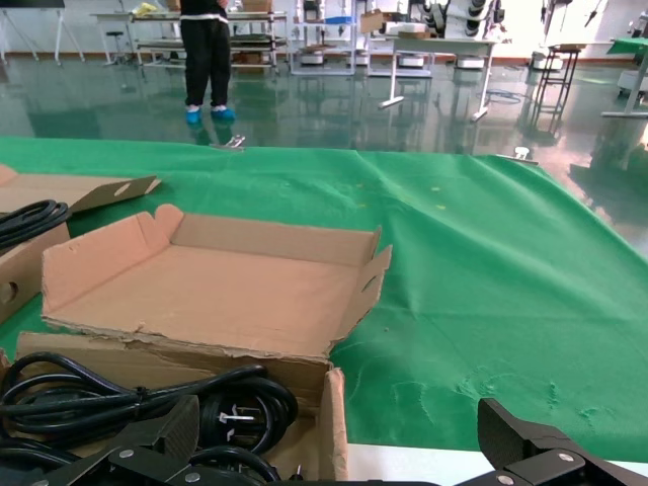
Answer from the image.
the point at (124,256)/the box wall at (334,426) farther from lens = point at (124,256)
distance from camera to the point at (168,82) (mm) = 4707
the point at (161,398) depth value (mm) = 250
nearest pick (the point at (367,411), the point at (594,313)) = point at (367,411)
foreground pick, the point at (172,120) vs the point at (34,170) = point at (34,170)
real distance the point at (124,256) to the box wall at (334,426) (mm) = 287
range the point at (367,411) to the point at (161,398) (mm) = 139
